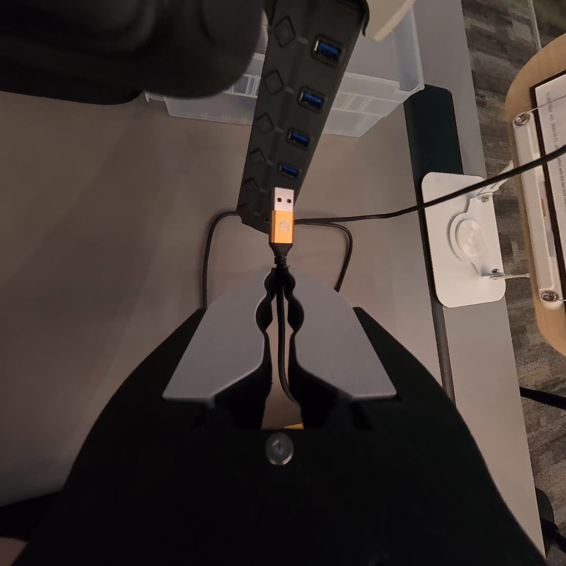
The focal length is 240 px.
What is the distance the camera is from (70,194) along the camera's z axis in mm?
242

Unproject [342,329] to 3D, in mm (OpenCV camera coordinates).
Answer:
(21, 17, 86)

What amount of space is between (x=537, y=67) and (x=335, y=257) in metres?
0.291

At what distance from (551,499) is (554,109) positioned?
2.370 m

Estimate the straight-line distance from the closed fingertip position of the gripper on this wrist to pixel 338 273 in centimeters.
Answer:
20.2

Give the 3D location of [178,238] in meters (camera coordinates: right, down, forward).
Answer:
(-0.119, -0.051, 0.271)

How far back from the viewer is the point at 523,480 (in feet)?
1.334

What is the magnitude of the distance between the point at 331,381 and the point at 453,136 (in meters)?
0.547

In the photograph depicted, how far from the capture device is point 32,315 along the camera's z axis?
0.225 metres

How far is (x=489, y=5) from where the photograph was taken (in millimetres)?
1772

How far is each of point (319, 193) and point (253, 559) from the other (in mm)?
344

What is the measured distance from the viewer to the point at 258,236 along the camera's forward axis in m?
0.300

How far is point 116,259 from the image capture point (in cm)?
25.0

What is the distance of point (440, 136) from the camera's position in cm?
41.5

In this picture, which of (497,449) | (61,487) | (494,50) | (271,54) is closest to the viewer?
(271,54)

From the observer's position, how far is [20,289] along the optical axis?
223 millimetres

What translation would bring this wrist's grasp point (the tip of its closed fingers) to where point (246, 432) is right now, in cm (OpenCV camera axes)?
(-0.7, 4.1, -9.1)

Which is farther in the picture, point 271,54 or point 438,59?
point 438,59

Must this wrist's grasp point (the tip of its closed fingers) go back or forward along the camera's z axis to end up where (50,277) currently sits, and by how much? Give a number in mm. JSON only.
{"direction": "forward", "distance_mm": 86}

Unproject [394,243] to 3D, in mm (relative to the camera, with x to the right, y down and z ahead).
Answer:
(171, -60, 365)

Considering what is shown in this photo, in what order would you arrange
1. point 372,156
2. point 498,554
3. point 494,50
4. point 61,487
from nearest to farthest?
point 498,554, point 61,487, point 372,156, point 494,50

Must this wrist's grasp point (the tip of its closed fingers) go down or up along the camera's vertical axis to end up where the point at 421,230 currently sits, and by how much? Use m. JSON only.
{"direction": "up", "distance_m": 0.078}

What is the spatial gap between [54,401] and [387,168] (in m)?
0.501

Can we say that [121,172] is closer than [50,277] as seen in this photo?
No

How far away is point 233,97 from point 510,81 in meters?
2.631

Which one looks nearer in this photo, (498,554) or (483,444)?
(498,554)

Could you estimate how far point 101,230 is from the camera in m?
0.248
